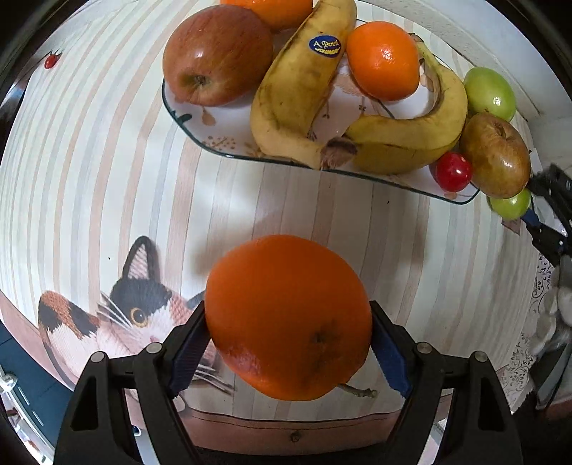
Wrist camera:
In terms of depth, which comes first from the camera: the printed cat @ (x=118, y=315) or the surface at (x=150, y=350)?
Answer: the surface at (x=150, y=350)
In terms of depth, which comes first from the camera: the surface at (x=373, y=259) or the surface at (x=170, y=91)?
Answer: the surface at (x=170, y=91)
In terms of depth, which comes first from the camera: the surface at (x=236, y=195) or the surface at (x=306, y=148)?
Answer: the surface at (x=306, y=148)
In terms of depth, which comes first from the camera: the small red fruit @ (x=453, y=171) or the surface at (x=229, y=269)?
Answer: the surface at (x=229, y=269)
